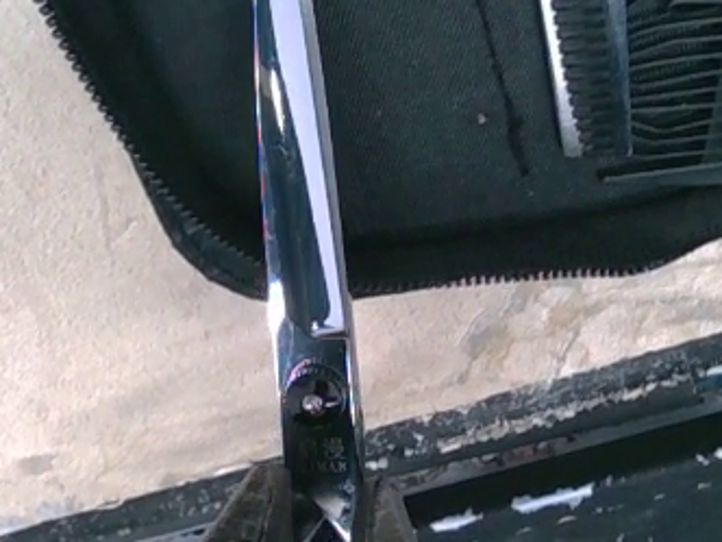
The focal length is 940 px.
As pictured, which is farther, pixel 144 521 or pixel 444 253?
pixel 144 521

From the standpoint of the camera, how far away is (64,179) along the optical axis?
0.513 feet

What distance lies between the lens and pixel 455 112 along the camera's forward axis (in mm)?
140

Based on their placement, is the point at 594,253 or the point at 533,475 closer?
the point at 594,253

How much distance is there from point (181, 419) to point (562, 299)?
0.081m

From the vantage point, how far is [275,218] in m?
0.129

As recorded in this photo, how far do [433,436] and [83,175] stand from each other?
0.091 m

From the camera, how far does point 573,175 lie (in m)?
0.146

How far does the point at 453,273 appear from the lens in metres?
0.153

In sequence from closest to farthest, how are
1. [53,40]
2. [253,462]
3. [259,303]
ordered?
[53,40] → [259,303] → [253,462]

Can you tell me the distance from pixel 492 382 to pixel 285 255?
71 millimetres

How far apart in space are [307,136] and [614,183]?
0.167ft

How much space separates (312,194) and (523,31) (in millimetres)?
37

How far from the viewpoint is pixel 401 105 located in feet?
0.459

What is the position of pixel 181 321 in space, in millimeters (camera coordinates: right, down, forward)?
(-34, 10, 176)

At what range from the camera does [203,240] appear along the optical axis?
0.496ft

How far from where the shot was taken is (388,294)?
17.2cm

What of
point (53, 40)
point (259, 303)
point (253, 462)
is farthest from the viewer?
point (253, 462)

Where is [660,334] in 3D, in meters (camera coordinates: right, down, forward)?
(0.058, 0.012, 0.178)

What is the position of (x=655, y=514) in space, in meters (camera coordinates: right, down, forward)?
(0.067, 0.056, 0.208)

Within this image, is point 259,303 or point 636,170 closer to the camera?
point 636,170

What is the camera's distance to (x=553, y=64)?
0.439 feet

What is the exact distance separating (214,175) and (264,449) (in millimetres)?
76
